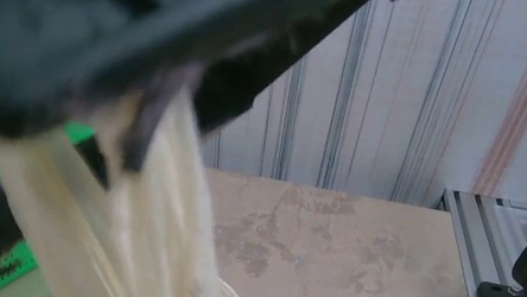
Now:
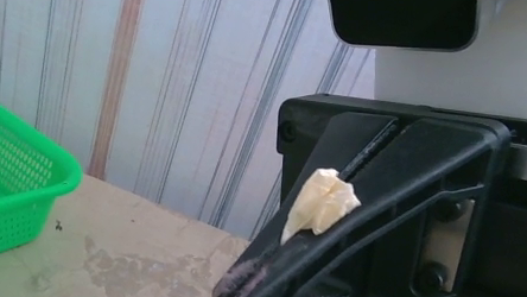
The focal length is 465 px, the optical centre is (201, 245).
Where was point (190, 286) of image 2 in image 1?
[257, 245]
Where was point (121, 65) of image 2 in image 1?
hidden
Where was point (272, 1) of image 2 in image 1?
out of view
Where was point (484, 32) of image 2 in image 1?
out of view
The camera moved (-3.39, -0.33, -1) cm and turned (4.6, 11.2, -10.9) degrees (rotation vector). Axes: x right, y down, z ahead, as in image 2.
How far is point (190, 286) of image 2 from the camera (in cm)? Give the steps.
In image 1: (257, 245)
Lens distortion: small
With the camera's turn undone = (257, 245) rotated by (-4.6, -11.2, 10.9) degrees = (162, 284)
Disparity in x = 162 − 190 = -28 px
Pixels from centre = 162 − 201 = -39 px
Depth = (focal length × move right − pixels from centre × move ahead) ÷ disparity = (465 × (-3.39) − (-39) × (-1)) ÷ (-28) = (-1576.35 − 39) ÷ (-28) = -1615.35 ÷ (-28) = 57.7 cm
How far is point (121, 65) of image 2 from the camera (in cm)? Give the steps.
In image 1: hidden, so can't triangulate
Estimated depth ≈ 69.8 cm
